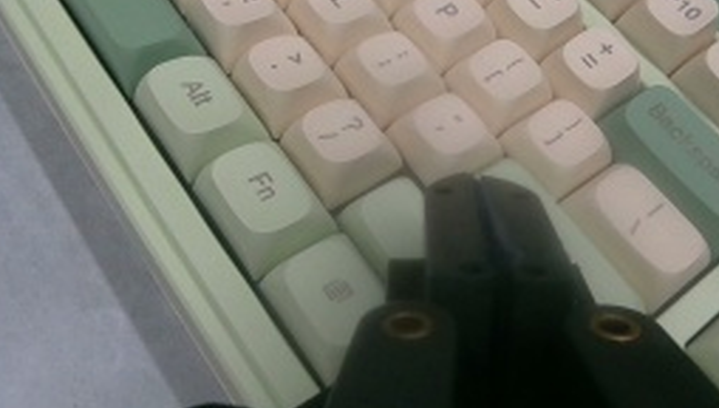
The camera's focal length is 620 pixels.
Give the depth of the spot at (86,154) relative to the camera. Tell me briefly.
5.0 in.
Depth reading at the spot at (666,273)? Tell me briefly.
4.3 in or so.
Estimate depth: the spot at (219,211). Tell me briefly.
Maybe 4.4 in.
Does the spot at (638,32) or the spot at (338,208) sit farther from the camera? Tell me briefly.
The spot at (638,32), I'd say.
For this image, determine the depth of the spot at (363,58). Tell me briefly.
5.0 in.
